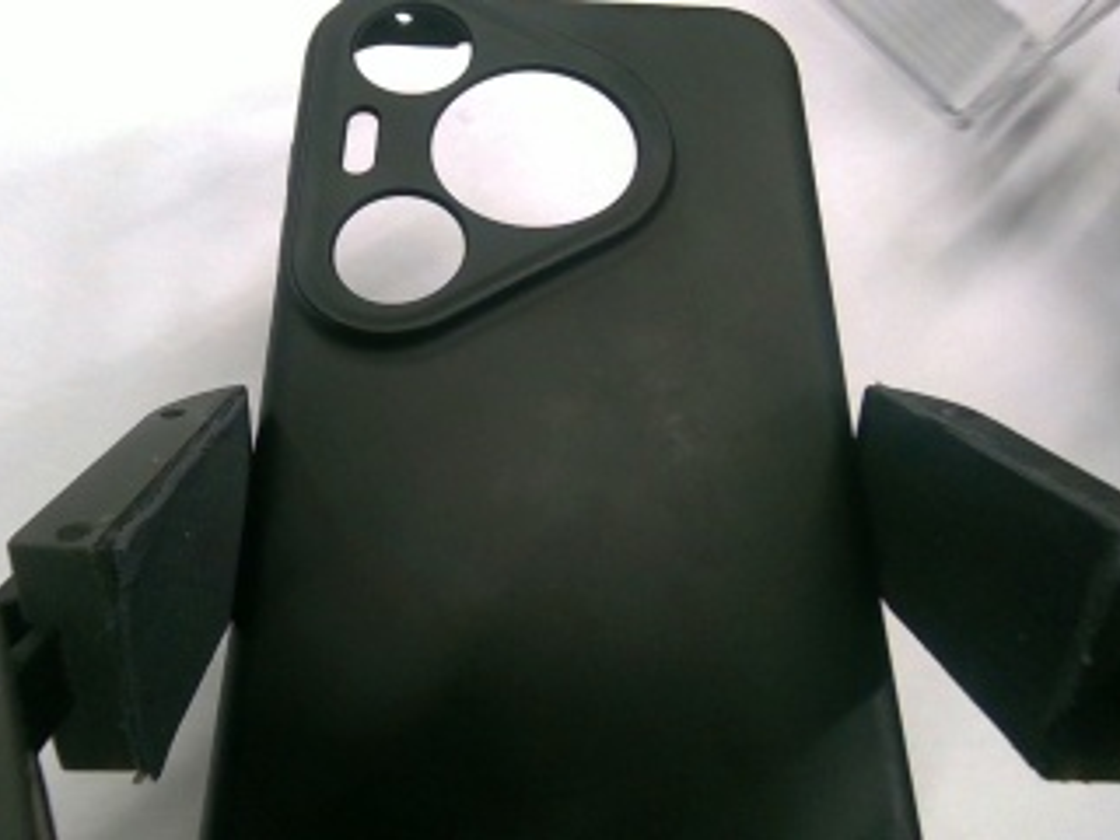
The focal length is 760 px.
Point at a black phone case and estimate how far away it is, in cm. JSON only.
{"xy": [558, 638], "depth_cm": 8.4}
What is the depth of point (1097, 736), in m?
0.067
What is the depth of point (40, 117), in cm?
16.4
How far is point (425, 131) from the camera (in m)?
0.106
